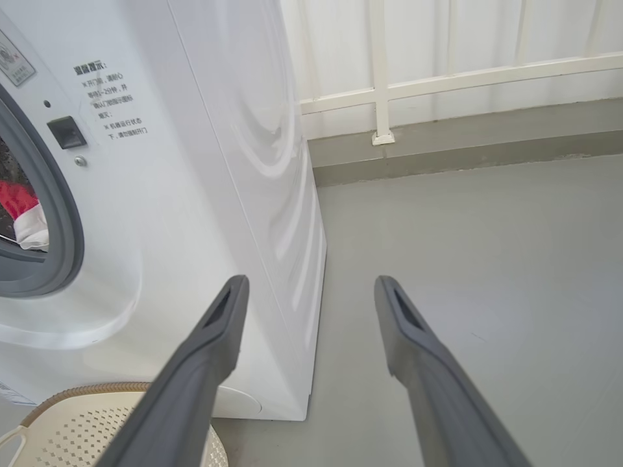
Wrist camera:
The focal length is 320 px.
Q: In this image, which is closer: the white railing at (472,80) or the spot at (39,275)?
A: spot at (39,275)
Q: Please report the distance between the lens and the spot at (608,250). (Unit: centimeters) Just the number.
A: 64.9
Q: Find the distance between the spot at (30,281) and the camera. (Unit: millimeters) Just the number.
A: 348
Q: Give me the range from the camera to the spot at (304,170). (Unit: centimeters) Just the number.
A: 60.2
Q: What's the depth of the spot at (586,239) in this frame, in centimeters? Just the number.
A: 68.5
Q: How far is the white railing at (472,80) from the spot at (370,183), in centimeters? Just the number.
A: 45.0
